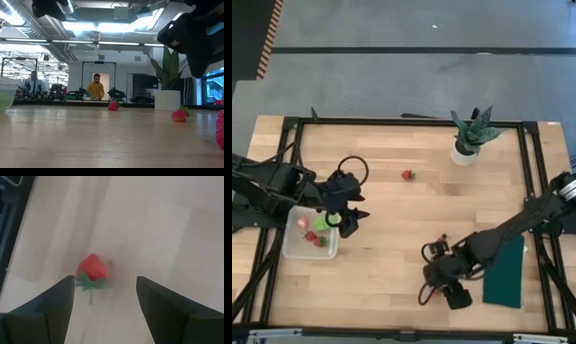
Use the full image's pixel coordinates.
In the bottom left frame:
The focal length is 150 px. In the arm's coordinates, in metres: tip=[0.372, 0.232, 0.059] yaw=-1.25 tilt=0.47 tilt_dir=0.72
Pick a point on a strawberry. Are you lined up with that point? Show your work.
Strawberry: pixel (92, 267)
Where the gripper would land: (113, 278)
Offset right in the picture ~ -0.022 m
Offset up in the picture ~ 0.013 m
Picture right, in the arm's axes = (cos(yaw), sin(yaw)) = (cos(-1.25), sin(-1.25)) = (0.315, -0.949)
Picture up, in the arm's axes = (-sin(yaw), cos(yaw)) = (0.949, 0.315)
Move = offset right * picture right + offset up * picture up = -0.022 * (0.315, -0.949) + 0.013 * (0.949, 0.315) = (0.005, 0.025) m
Target = tip + move = (0.372, 0.232) + (0.005, 0.025) = (0.377, 0.257) m
Length of the move = sqrt(0.005**2 + 0.025**2) = 0.025 m
Lined up (within 0.02 m)? 0.025 >= 0.02, so no
